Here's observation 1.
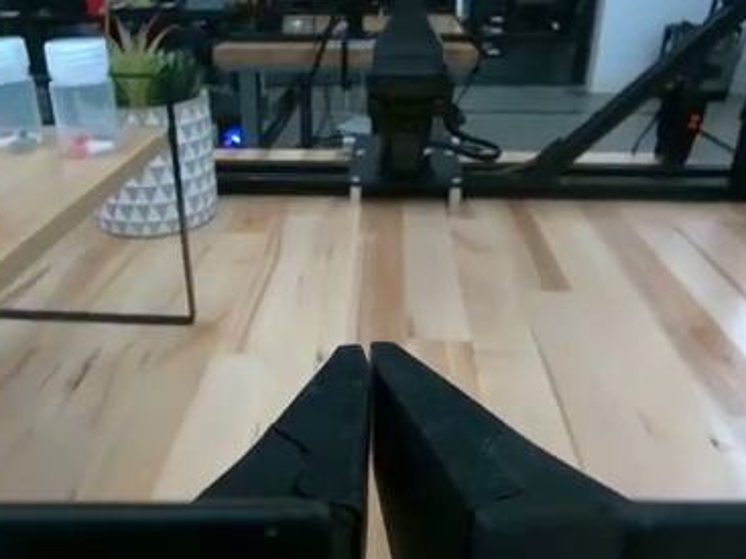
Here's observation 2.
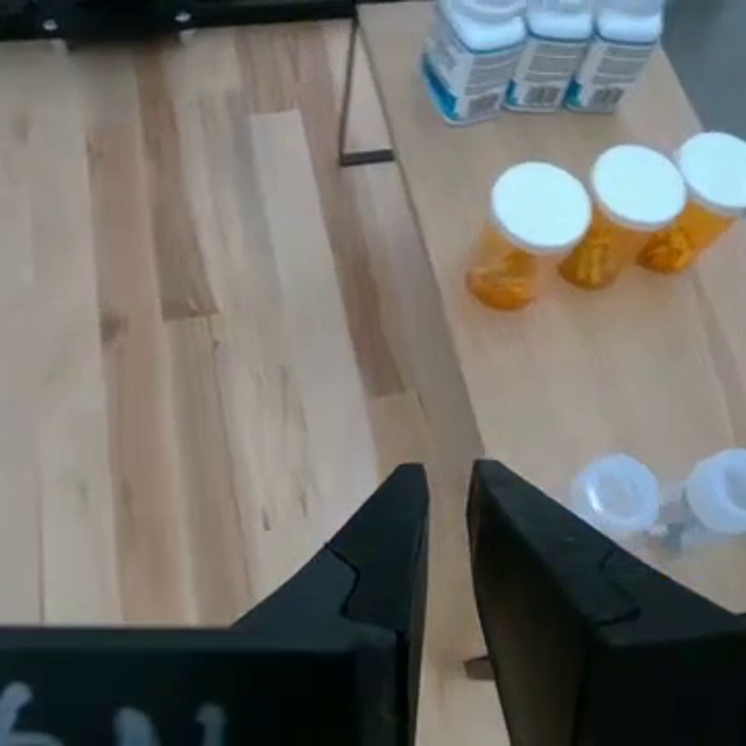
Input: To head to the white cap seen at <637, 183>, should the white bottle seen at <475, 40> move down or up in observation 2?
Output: down
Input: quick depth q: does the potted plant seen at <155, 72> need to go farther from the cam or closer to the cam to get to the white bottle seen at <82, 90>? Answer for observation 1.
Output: closer
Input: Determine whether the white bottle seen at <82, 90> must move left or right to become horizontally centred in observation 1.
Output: right
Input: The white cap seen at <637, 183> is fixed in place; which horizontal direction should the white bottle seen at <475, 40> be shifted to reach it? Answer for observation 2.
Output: right
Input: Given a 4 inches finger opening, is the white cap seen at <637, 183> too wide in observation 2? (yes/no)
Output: no
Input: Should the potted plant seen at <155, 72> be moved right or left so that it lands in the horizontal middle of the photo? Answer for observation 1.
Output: right
